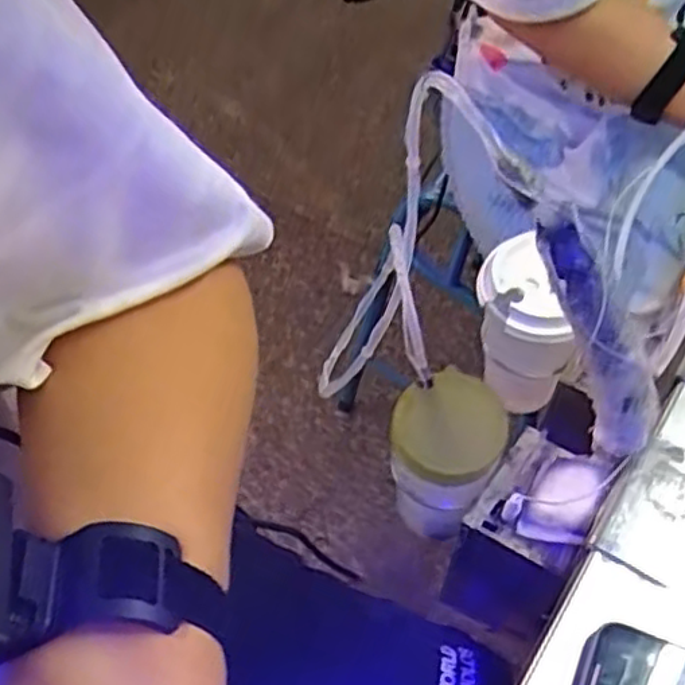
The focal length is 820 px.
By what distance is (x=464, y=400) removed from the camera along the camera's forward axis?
54.5 centimetres

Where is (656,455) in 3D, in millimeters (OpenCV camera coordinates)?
(186, 69, 490)

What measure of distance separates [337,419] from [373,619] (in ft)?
2.835

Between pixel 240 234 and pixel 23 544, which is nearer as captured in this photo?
pixel 23 544

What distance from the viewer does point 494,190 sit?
0.824m

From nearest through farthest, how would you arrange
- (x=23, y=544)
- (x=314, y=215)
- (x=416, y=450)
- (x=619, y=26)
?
(x=23, y=544) → (x=416, y=450) → (x=619, y=26) → (x=314, y=215)

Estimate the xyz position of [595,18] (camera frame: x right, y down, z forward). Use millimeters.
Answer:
(179, -226, 622)

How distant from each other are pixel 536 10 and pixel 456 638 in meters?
0.466

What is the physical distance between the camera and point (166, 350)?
1.022 feet

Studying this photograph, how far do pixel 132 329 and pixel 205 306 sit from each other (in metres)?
0.037

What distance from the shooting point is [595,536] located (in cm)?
46.2

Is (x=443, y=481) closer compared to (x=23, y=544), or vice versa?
(x=23, y=544)

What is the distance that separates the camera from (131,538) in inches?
10.42

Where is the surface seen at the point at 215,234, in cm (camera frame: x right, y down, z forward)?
(-4.8, -4.0, 31.8)

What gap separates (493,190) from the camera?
2.730ft

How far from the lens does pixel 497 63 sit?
0.829m

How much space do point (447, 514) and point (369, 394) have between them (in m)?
0.886

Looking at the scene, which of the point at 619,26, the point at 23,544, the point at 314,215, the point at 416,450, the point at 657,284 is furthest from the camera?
the point at 314,215

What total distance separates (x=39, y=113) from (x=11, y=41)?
23 mm

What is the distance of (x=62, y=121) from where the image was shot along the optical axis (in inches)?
9.04

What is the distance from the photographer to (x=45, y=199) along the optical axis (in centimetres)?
24.7

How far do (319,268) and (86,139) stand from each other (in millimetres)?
1546

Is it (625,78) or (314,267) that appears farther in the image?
(314,267)
